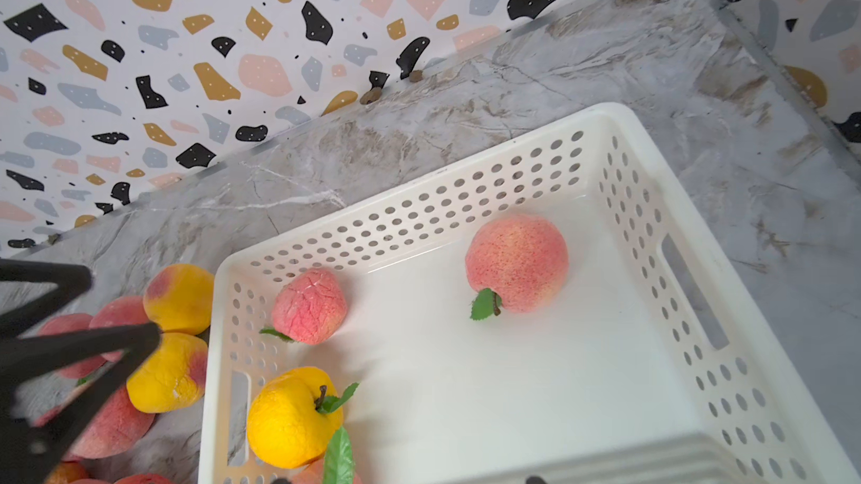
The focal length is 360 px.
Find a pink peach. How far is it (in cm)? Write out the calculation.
Pixel: (518, 258)
Edge pixels: (477, 233), (561, 287)
Span in pixels = √((561 − 477)² + (287 − 233)²) = 100 px
Actual span ≈ 6.8 cm
Distance = focal length × actual span ÷ span in pixels = 360 × 6.8 ÷ 100 = 24.5 cm
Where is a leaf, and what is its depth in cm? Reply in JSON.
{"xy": [339, 464], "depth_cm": 24.0}
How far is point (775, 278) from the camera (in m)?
0.24
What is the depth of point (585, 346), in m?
0.27
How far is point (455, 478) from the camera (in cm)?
26.6
